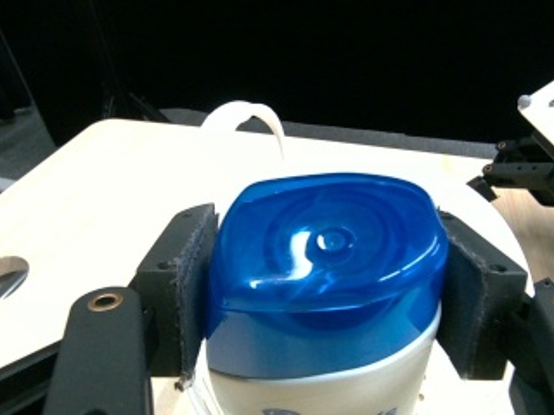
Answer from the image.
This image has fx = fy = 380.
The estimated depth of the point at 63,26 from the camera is 129 centimeters.
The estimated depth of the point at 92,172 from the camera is 40 centimeters.
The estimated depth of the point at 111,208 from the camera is 35 centimeters.
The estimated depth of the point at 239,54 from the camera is 133 centimeters.
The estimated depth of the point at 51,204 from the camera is 36 centimeters.
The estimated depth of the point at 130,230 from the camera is 32 centimeters.
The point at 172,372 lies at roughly 8 centimeters from the camera.
